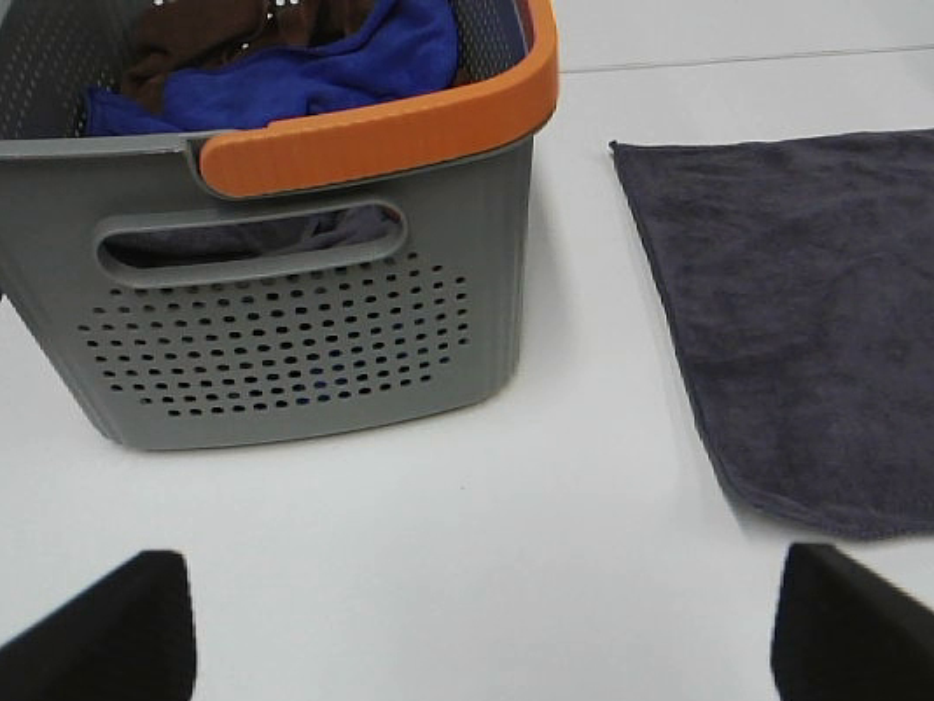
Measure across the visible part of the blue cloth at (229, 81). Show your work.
Actual span ≈ 23.3 cm
Edge pixels: (87, 111), (456, 36)
Span in the image = √((456 − 87)² + (111 − 36)²) = 377 px
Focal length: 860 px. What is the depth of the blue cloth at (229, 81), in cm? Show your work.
Depth = focal length × actual span / span in the image = 860 × 23.3 / 377 = 53.2 cm
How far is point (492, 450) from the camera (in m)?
0.45
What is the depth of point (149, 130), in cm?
52.5
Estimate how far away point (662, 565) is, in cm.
40.0
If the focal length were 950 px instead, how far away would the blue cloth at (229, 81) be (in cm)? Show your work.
Depth = focal length × actual span / span in the image = 950 × 23.3 / 377 = 58.7 cm
